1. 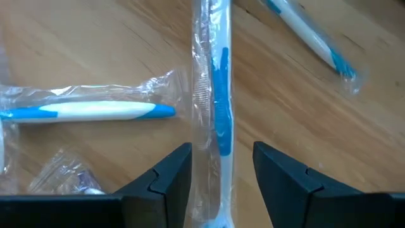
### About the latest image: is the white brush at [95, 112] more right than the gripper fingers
no

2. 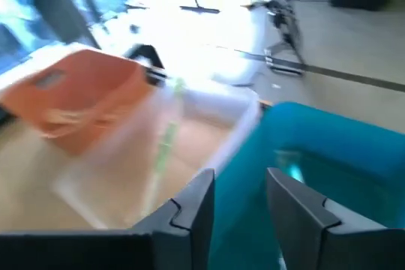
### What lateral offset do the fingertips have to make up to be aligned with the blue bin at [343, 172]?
right 4.2 inches

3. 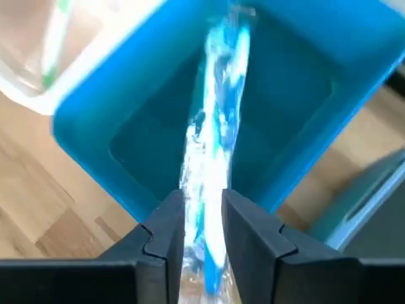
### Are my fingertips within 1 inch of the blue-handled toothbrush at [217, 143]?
no

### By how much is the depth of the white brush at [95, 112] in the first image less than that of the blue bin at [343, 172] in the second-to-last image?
4.9 inches

